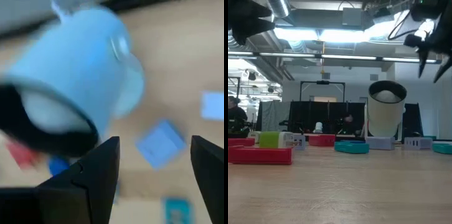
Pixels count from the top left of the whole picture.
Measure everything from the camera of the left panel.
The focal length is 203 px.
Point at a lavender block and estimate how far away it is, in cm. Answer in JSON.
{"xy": [157, 144], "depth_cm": 27.2}
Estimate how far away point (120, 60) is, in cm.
20.5
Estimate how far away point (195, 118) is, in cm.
28.2
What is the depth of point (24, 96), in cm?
18.5
